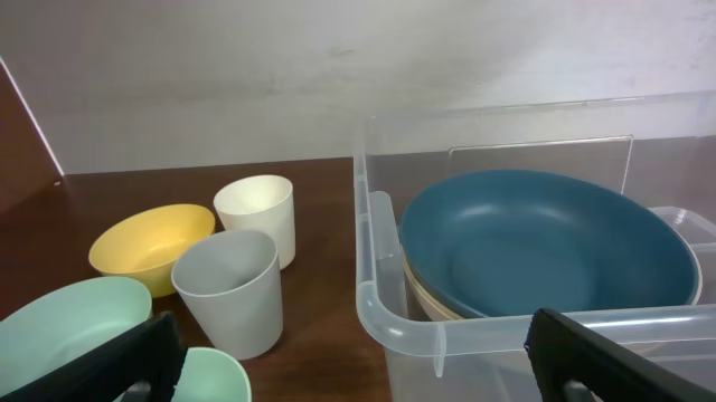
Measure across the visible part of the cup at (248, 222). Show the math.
True size ≈ 6.3 cm
Opposite edges: (224, 224), (293, 220)
Size in the image = √((293 − 224)² + (224 − 220)²) = 69 px
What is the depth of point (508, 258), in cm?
33.1
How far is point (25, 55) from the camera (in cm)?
58.0
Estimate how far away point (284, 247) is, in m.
0.364
